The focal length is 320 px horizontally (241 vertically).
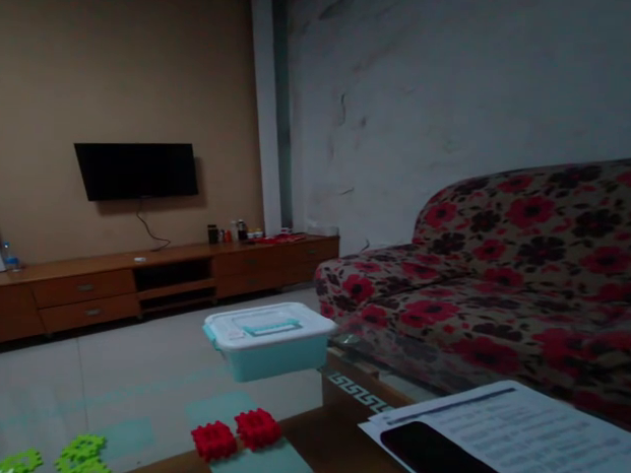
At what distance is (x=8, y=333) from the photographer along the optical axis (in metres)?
1.29

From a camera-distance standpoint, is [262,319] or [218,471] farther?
[262,319]

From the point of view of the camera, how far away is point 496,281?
60.59 inches

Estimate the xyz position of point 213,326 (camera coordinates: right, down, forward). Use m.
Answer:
(-0.205, 0.249, 0.621)

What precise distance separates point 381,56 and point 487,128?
0.81 meters

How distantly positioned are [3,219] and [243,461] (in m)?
2.09

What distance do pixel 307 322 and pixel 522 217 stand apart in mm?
1231

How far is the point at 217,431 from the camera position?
0.41 metres

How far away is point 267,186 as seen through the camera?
2713mm

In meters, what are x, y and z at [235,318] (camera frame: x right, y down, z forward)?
(-0.171, 0.238, 0.674)

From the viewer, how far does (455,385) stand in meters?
1.11

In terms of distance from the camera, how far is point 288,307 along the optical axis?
762mm

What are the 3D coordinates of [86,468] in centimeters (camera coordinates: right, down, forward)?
(-30.5, 42.8, 32.4)

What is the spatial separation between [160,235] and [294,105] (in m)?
1.55

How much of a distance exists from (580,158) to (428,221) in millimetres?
573

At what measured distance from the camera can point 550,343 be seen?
0.95 m

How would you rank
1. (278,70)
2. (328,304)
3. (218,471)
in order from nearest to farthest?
(218,471) → (328,304) → (278,70)

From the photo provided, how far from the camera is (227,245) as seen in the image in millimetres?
2517

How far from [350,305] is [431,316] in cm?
28.9

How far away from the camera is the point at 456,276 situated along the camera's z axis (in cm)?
156.7

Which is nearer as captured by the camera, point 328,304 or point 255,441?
point 255,441

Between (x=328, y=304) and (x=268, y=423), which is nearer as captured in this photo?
(x=268, y=423)

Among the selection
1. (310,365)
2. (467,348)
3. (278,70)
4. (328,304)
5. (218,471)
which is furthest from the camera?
(278,70)
